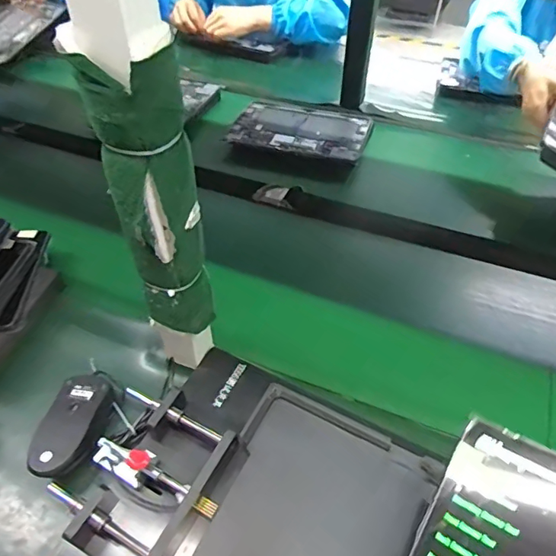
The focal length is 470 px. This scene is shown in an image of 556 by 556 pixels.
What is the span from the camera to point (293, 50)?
1.273 m

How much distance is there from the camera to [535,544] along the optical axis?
28.9 centimetres

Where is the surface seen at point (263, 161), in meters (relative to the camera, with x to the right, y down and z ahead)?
(-0.027, -0.215, 0.874)

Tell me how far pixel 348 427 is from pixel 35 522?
0.316m

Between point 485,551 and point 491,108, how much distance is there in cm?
102.7

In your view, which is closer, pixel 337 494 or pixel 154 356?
pixel 337 494

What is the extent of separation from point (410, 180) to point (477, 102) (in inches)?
15.32

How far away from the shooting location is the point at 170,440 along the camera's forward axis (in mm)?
486

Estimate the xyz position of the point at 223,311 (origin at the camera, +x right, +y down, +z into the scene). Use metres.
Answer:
(-0.068, 0.042, 0.595)

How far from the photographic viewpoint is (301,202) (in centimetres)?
80.1

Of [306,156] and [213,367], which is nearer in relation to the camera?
[213,367]

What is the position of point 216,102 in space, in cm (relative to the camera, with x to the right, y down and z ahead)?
(-13.6, -39.0, 105.4)

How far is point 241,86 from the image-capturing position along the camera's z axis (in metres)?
1.316

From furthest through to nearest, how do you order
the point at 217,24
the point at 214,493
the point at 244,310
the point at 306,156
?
the point at 217,24 > the point at 306,156 > the point at 244,310 > the point at 214,493

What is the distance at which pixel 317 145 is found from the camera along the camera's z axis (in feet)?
2.876

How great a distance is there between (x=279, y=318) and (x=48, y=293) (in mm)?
301

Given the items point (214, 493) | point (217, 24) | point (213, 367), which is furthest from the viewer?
point (217, 24)

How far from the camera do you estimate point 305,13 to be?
117.6 cm

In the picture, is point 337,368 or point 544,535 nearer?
point 544,535

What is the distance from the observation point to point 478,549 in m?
0.299

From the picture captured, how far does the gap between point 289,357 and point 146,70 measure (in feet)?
1.379

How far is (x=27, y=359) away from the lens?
1.882 feet

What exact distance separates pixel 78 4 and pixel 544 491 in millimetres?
424
